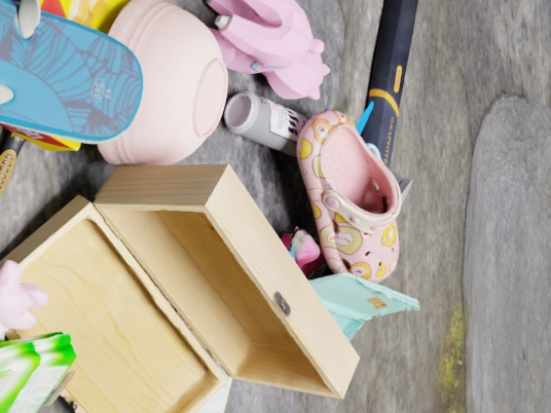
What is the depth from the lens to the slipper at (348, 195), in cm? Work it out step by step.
Edge pixels: (331, 109), (377, 282)
Real span parallel to the image plane ≈ 17.8 cm
Span in pixels = √((377 − 331)² + (282 − 109)²) = 179 px
Focal length ≈ 940 px
Depth = focal length × real span / span in pixels = 940 × 17.8 / 179 = 93.5 cm
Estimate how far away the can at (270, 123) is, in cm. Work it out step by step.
Edge pixels: (225, 106), (298, 135)
Real span parallel to the image plane ≈ 7.9 cm
Span in pixels = √((298 − 225)² + (135 − 106)²) = 79 px
Depth = focal length × real span / span in pixels = 940 × 7.9 / 79 = 94.0 cm
